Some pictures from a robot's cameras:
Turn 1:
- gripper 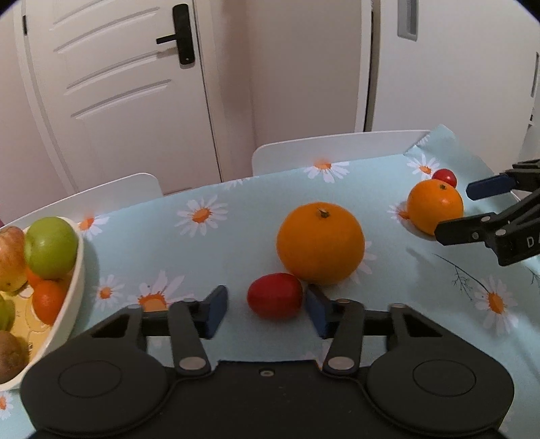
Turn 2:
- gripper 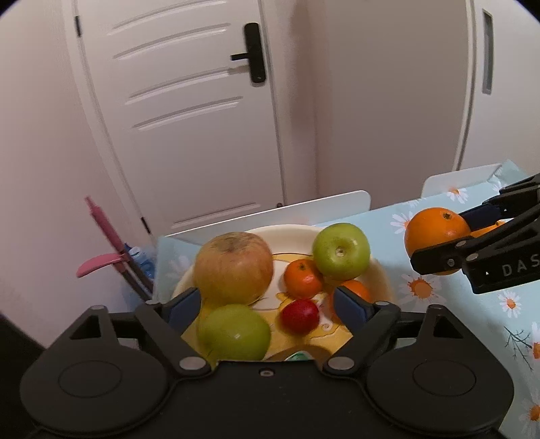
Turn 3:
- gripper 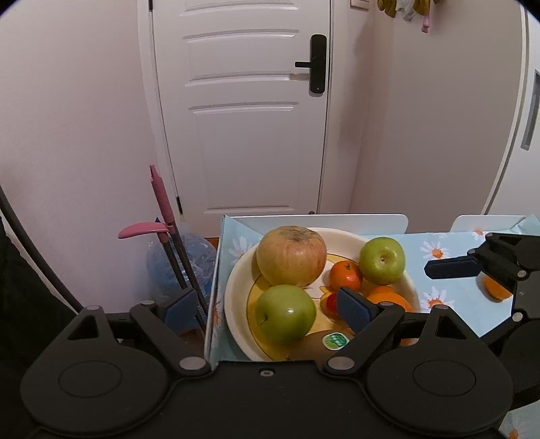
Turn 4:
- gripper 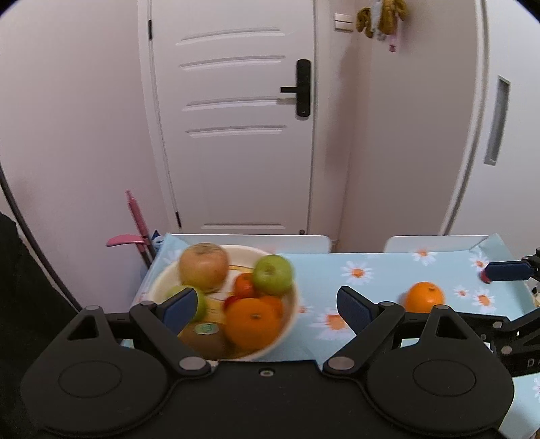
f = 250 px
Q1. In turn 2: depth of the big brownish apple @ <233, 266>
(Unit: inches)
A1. ~7.9 inches

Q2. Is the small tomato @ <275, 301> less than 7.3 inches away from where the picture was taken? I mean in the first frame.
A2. yep

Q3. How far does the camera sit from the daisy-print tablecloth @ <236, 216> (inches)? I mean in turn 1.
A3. ~9.3 inches

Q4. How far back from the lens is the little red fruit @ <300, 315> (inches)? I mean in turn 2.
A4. ~7.9 inches

